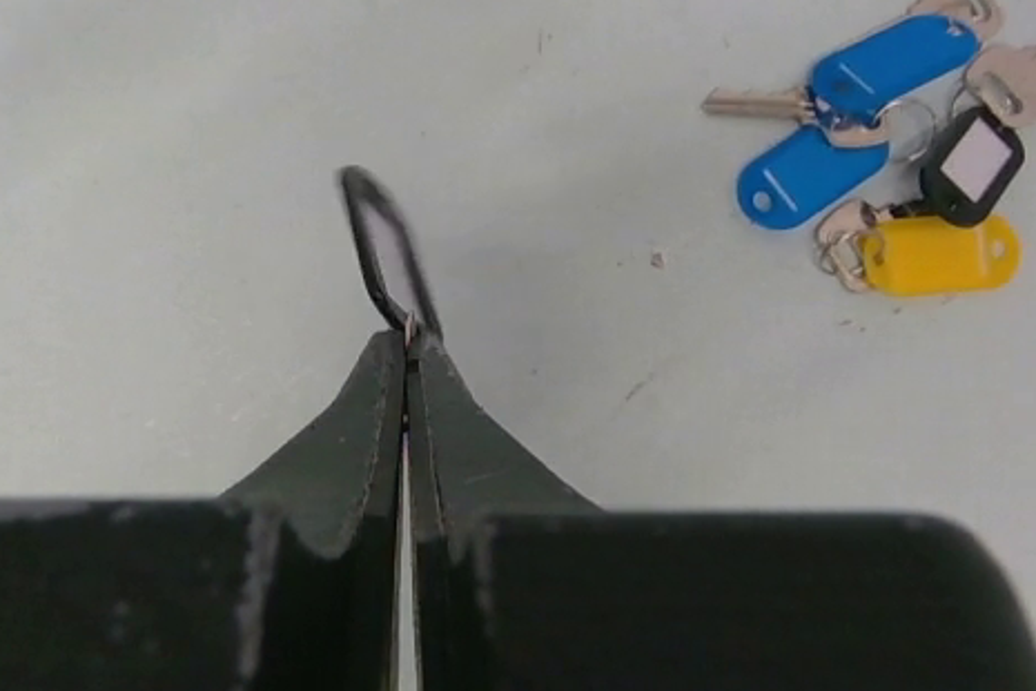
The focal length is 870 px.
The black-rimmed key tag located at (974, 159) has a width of 2.3 centimetres.
